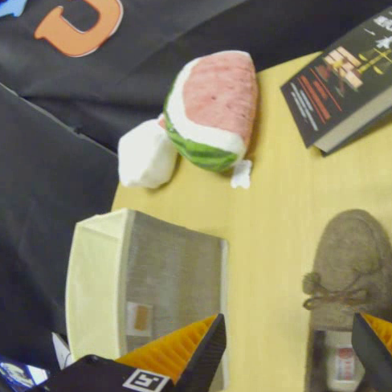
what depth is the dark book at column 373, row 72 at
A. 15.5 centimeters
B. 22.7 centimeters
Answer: B
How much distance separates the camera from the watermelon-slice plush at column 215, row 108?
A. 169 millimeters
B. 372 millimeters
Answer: B
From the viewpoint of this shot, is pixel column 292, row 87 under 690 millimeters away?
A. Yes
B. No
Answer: A
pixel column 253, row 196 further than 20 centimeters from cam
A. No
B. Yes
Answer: B
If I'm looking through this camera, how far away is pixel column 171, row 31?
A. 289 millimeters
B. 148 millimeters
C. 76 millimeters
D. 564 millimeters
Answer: D
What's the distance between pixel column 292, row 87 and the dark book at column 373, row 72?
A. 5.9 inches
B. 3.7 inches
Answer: A
